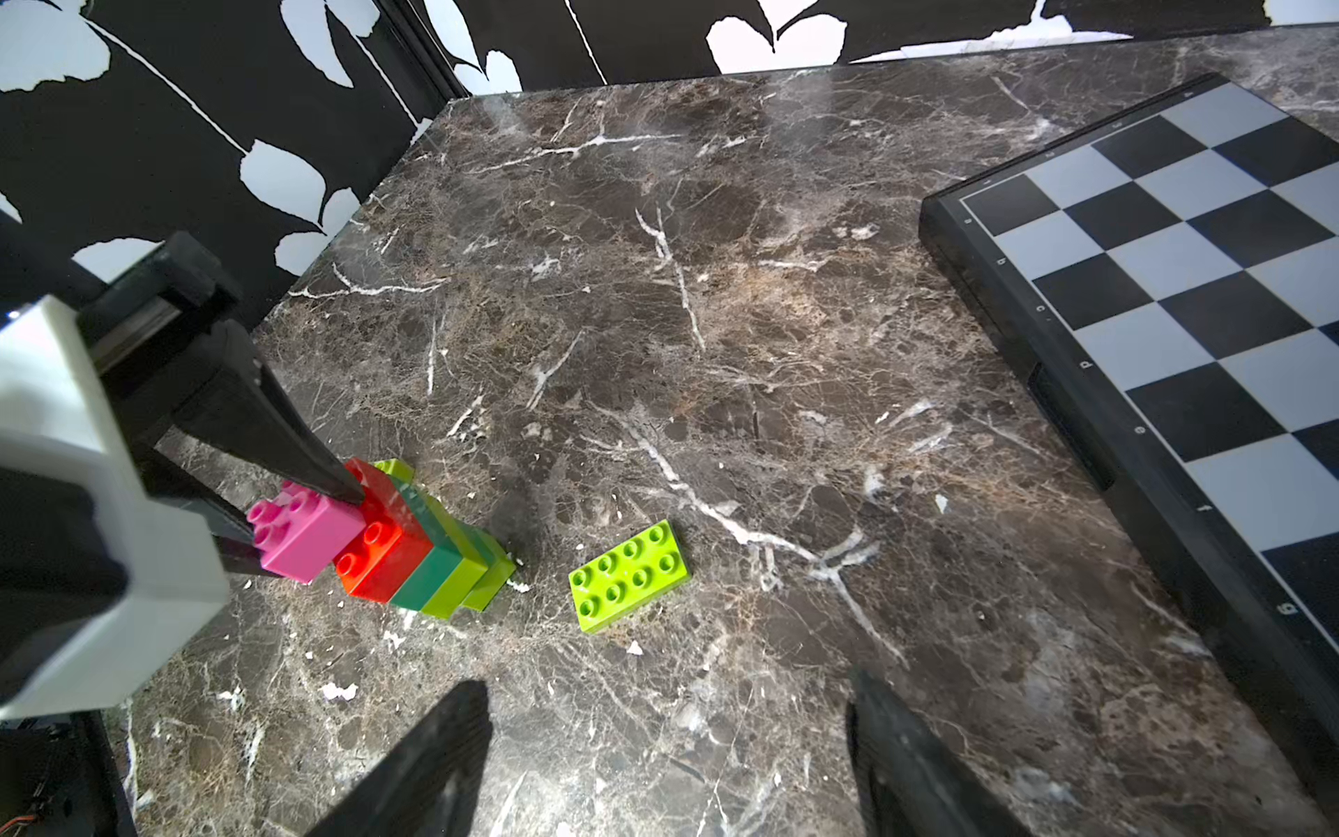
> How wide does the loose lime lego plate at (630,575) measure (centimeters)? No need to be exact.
about 3 centimeters
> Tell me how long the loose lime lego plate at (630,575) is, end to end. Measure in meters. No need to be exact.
about 0.06 meters
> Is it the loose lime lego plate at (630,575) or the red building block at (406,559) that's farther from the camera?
the loose lime lego plate
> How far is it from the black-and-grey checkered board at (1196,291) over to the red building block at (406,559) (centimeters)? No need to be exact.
about 36 centimeters
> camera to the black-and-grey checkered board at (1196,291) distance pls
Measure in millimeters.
about 196 millimeters
